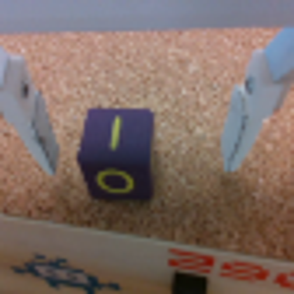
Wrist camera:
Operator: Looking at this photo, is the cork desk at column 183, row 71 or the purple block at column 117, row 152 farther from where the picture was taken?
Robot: the cork desk
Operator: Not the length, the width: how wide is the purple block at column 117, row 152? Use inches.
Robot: approx. 1.3 inches
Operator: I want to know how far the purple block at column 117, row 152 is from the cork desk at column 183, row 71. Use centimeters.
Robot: approx. 11.0 centimeters
